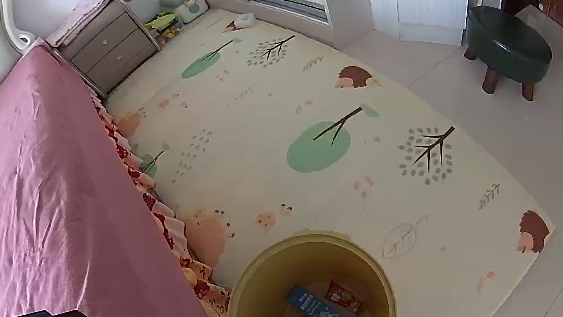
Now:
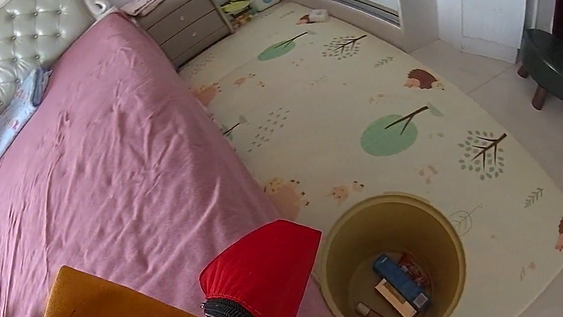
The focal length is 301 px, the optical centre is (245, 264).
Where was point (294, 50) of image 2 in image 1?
[218, 62]
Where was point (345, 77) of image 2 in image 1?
[271, 86]
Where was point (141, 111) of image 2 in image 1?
[34, 178]
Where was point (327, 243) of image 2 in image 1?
[237, 295]
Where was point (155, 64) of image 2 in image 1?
[57, 111]
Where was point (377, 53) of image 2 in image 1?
[306, 54]
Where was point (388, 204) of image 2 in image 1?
[302, 245]
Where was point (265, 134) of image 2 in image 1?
[188, 161]
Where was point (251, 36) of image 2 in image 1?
[177, 52]
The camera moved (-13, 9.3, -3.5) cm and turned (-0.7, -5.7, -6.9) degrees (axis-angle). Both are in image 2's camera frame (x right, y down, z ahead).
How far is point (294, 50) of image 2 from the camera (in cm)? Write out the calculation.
In image 1: (218, 62)
Lens distortion: too large to triangulate
Depth by eye ≈ 114.1 cm
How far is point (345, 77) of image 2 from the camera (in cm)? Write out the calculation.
In image 1: (271, 86)
Lens distortion: too large to triangulate
Depth by eye ≈ 97.8 cm
